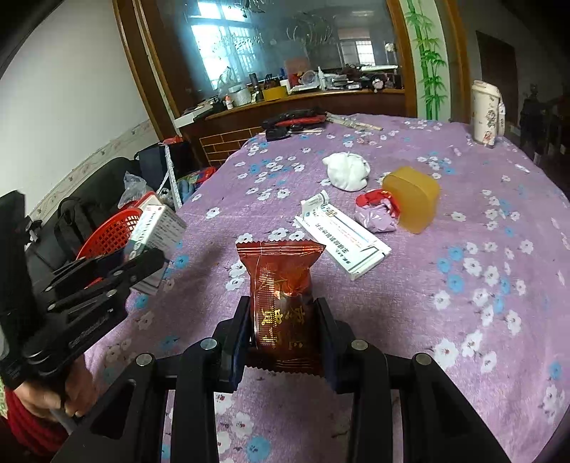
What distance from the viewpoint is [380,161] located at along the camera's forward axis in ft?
1.178

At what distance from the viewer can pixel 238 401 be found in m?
0.141

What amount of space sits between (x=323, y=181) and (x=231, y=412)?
1.098ft

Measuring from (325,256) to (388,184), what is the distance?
0.360 ft

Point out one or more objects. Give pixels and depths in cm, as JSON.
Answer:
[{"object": "white wad", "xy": [347, 171], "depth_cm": 29.0}, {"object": "flat white carton", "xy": [342, 239], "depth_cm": 22.5}, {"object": "glossy red wrapper", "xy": [281, 285], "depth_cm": 10.6}, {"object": "red-and-lilac crumple", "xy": [378, 214], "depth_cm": 22.4}, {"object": "purple flowered cloth", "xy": [445, 321], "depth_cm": 14.2}, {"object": "amber tub", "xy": [415, 199], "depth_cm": 19.3}]

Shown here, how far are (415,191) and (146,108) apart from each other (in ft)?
5.298

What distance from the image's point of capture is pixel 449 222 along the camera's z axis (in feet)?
0.718

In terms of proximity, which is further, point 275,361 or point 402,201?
point 402,201

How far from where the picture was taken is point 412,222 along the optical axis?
21.3cm

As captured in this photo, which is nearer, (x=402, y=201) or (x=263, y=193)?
(x=402, y=201)

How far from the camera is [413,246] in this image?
210mm

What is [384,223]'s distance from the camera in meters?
0.220

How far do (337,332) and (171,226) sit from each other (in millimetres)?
163

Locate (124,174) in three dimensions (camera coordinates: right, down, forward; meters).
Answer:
(-0.940, -0.429, 1.012)

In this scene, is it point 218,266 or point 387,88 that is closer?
point 218,266

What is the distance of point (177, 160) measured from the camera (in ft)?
3.589

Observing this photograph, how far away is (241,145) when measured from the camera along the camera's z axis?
1.025m

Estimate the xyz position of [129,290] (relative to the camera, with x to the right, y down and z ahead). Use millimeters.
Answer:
(-109, 32, 128)
